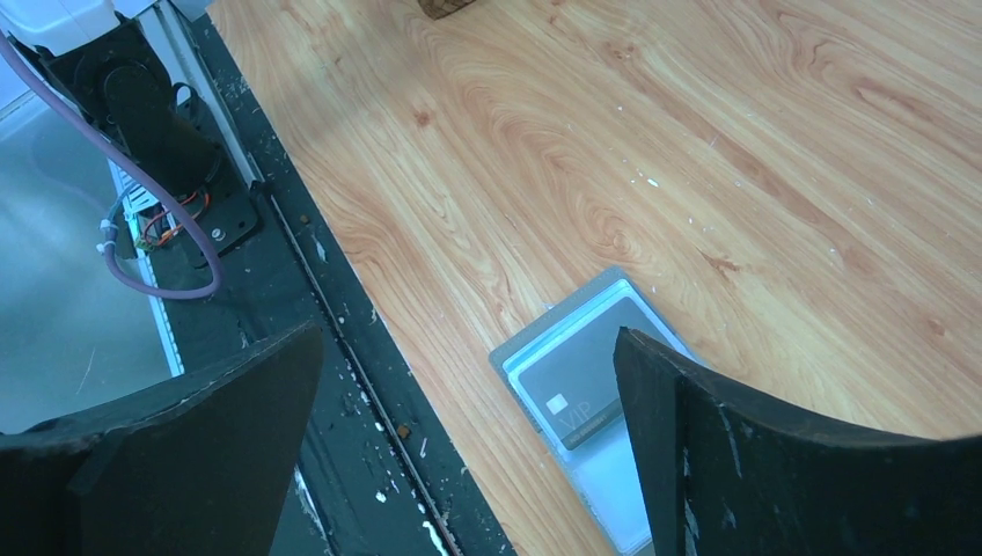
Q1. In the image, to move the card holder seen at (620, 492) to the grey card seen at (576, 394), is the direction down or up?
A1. Up

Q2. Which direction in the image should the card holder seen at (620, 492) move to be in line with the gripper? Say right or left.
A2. Left

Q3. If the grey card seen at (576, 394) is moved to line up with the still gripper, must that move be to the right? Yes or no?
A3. No

